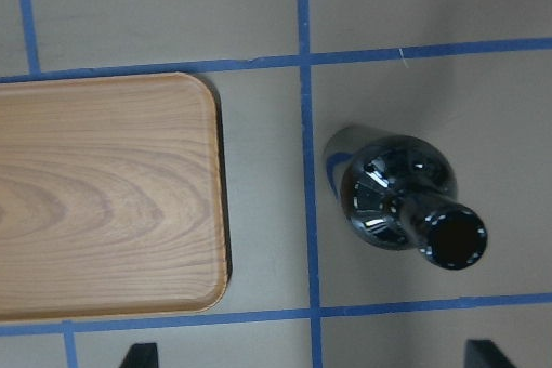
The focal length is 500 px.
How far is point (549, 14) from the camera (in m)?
0.443
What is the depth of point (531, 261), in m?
0.481
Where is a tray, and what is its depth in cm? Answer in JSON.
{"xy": [73, 193], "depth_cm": 47.1}
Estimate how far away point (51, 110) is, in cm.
45.9
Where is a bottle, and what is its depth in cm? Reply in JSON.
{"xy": [392, 182], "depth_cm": 28.9}
